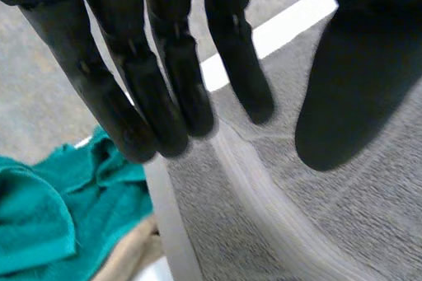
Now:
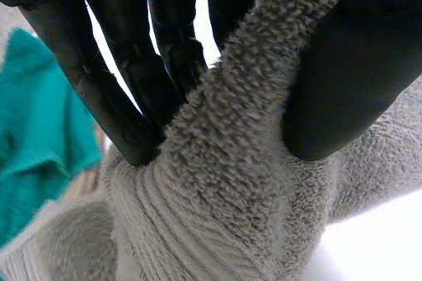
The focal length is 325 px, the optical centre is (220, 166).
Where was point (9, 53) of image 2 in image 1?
hidden
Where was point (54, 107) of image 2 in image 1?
hidden
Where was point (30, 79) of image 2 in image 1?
hidden
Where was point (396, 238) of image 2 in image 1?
out of view
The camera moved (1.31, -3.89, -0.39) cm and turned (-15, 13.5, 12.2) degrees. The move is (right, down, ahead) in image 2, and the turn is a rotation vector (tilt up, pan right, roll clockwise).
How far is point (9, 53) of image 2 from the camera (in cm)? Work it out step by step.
Match in image 1: hidden, so can't triangulate
Estimated depth ≈ 33.1 cm
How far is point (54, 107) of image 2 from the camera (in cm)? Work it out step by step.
Match in image 1: hidden, so can't triangulate
Estimated depth ≈ 28.6 cm
